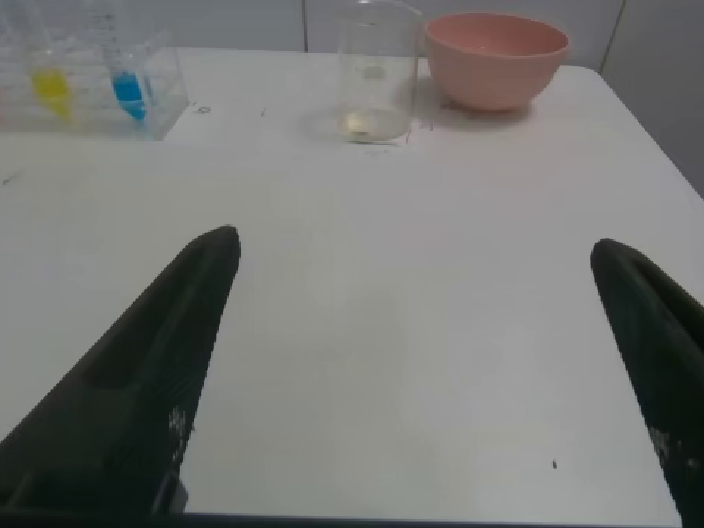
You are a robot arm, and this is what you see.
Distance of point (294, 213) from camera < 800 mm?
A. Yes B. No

A. Yes

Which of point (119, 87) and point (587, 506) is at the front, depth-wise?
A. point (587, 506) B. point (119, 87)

A. point (587, 506)

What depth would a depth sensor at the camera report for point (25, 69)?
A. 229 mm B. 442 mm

B. 442 mm

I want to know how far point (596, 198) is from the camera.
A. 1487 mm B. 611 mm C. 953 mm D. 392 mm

D. 392 mm

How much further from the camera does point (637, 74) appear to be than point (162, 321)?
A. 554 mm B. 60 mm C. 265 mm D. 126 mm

A. 554 mm

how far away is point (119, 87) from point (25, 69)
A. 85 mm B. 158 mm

A. 85 mm

